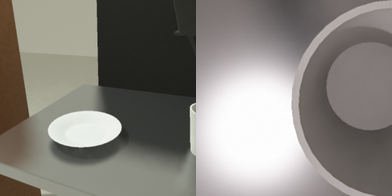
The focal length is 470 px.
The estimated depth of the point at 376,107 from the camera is 27.2 centimetres.
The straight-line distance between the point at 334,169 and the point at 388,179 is 2.7 centimetres.
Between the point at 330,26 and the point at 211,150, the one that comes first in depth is the point at 330,26.
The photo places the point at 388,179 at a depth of 20.6 centimetres.
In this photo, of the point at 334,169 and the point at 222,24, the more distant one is the point at 222,24.
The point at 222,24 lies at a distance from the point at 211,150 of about 7.5 centimetres.
